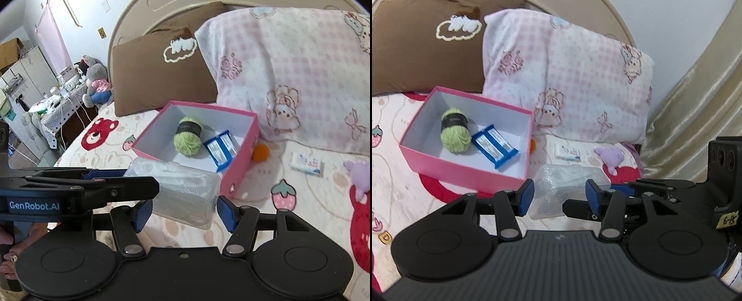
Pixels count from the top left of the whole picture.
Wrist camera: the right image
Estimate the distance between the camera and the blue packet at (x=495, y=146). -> roughly 43.8 cm
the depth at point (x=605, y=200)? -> roughly 10.4 cm
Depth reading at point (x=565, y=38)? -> roughly 45.7 cm
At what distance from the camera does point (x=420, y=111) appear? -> roughly 30.6 cm
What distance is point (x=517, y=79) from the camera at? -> roughly 46.9 cm
